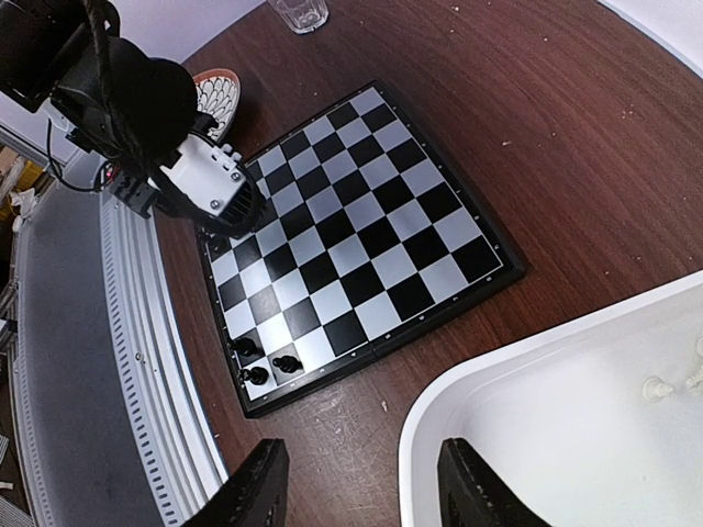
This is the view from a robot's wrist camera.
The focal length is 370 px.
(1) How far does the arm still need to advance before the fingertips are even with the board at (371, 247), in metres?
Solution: 0.247 metres in the pointing direction.
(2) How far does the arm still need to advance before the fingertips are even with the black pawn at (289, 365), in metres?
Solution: 0.191 metres in the pointing direction.
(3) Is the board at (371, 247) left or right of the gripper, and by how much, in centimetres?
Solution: Best guess: 1.0 centimetres to the right.
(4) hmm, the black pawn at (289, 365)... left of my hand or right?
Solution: The black pawn at (289, 365)? left.
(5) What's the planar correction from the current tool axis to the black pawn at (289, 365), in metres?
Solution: It's 0.062 metres to the left and 0.124 metres down in the gripper's frame.
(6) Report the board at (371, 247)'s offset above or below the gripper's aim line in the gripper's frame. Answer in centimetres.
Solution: The up/down offset of the board at (371, 247) from the tool axis, in the gripper's frame, is 3.5 centimetres down.
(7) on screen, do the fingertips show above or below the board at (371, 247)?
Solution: In the picture, the fingertips are below the board at (371, 247).
